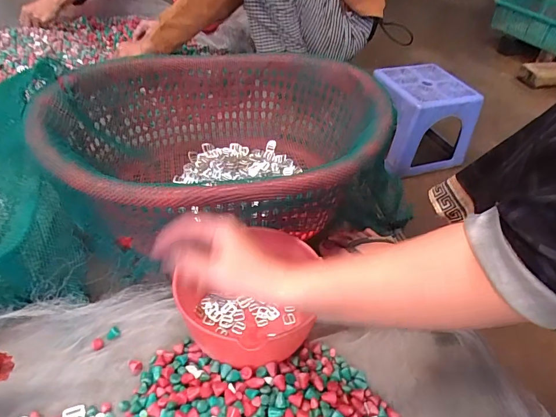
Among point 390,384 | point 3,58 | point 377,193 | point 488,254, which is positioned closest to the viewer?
point 488,254

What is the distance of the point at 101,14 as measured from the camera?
1269 mm

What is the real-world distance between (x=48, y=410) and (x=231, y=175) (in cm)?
46.4

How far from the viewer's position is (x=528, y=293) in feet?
0.93

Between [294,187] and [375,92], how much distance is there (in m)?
0.26

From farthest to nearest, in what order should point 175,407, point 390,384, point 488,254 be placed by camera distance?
point 390,384 > point 175,407 > point 488,254

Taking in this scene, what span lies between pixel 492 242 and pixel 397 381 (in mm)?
267

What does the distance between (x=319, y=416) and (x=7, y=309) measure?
1.342 feet

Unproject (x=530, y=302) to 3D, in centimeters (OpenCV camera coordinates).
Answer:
(19.2, 7.2, 28.3)

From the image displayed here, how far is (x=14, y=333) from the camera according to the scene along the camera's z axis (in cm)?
47.6

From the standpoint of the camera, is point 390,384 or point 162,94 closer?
point 390,384

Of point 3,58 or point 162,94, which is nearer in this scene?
point 162,94

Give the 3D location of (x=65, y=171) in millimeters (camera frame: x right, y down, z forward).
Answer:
(-252, -45, 439)

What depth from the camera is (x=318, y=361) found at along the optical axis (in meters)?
0.48

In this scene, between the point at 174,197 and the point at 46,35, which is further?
the point at 46,35

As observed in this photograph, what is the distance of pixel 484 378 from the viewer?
18.84 inches

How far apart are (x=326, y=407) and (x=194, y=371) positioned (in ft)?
0.53

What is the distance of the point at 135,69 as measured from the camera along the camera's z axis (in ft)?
2.19

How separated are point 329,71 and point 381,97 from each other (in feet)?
0.52

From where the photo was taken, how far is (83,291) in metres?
0.52

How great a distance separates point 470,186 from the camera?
40.8cm

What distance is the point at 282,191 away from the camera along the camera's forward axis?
468 millimetres

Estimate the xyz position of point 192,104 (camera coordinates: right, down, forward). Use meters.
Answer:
(-0.176, -0.213, 0.759)
